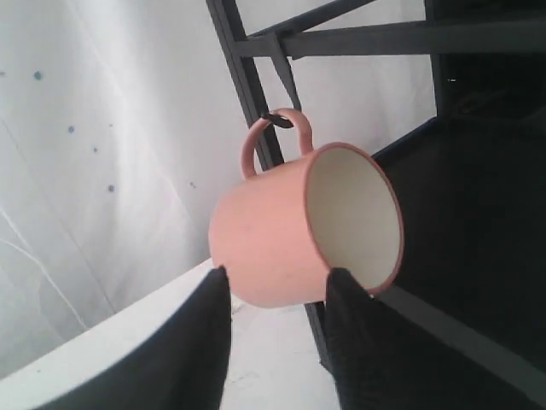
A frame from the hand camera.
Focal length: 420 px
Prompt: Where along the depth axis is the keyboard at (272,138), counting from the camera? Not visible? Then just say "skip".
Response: skip

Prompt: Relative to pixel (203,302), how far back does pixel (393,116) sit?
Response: ~79.8 centimetres

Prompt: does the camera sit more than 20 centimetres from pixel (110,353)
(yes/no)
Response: No

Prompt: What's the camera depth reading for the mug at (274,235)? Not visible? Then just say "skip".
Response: ~22.0 centimetres

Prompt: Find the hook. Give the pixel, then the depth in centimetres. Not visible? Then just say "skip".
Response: (275,121), 25.0 centimetres

